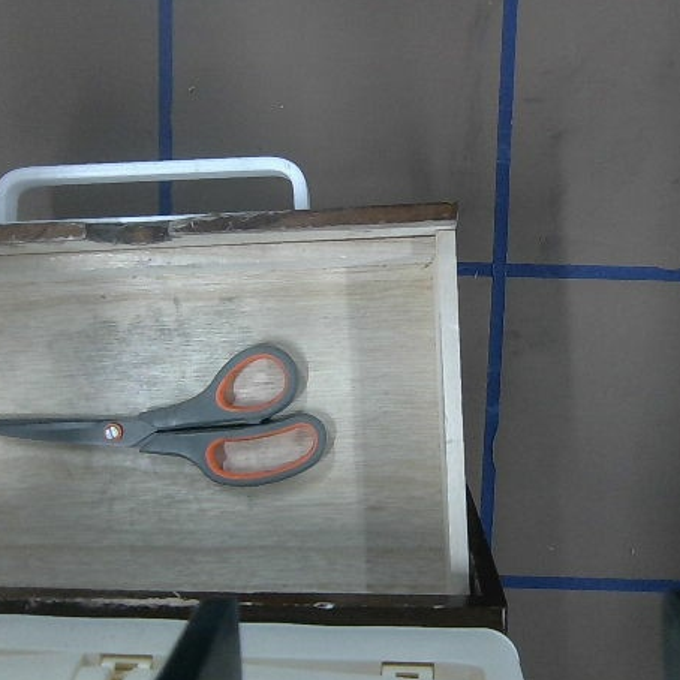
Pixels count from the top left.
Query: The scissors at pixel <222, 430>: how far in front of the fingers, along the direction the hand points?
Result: Still 23.7 centimetres.
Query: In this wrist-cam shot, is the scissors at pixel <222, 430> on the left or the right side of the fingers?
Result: Looks like left.
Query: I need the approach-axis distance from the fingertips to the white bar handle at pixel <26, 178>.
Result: About 22.5 centimetres, forward only.
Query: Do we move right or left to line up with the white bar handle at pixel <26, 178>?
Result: Left, as far as I can tell.
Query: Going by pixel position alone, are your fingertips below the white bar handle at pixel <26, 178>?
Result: Yes.
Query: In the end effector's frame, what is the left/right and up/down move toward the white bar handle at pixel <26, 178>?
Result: Go 20.9 centimetres to the left and 12.6 centimetres up.
